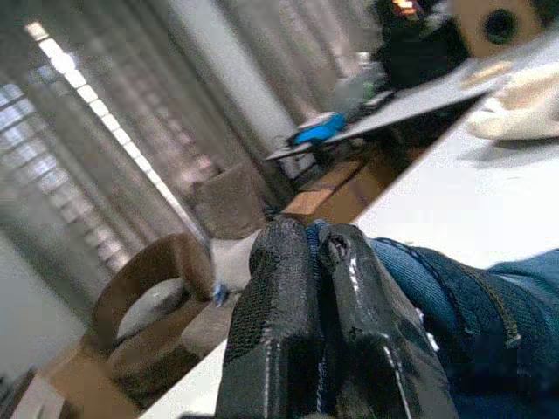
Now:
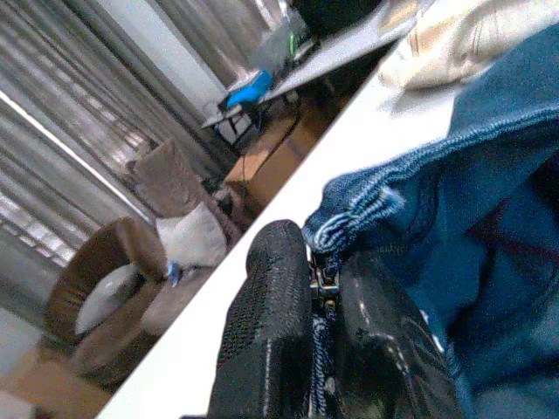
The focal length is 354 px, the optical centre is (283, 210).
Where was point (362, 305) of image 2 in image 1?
on the gripper
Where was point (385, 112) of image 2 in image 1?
[469, 162]
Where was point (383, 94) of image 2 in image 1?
[468, 144]
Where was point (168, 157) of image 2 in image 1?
[235, 181]
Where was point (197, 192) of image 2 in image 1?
[257, 219]
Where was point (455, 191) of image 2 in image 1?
moved
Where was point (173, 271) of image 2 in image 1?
[220, 291]
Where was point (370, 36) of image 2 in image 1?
[453, 90]
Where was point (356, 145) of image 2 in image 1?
[436, 190]
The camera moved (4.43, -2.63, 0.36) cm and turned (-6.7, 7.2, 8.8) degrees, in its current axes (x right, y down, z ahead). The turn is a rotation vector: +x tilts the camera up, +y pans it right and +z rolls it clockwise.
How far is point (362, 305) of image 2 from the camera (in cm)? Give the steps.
Match in image 1: it moves with the camera, so can't triangulate
Estimated depth: about 6.5 cm
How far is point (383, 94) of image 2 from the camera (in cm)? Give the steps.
Match in image 1: (468, 144)
Lens distortion: small
Corrected for the turn = (468, 144) rotated by (6.7, -7.2, -8.8) degrees = (405, 81)
Shift in x = 405 - 383 = 22 px
Pixels from centre = 405 - 283 = 122 px
Depth = (focal length * move right - pixels from centre * move ahead) / shift = (354 * 4.43 - 122 * 0.36) / 22 = (1568.22 - 43.92) / 22 = 1524.3 / 22 = 69.3 cm
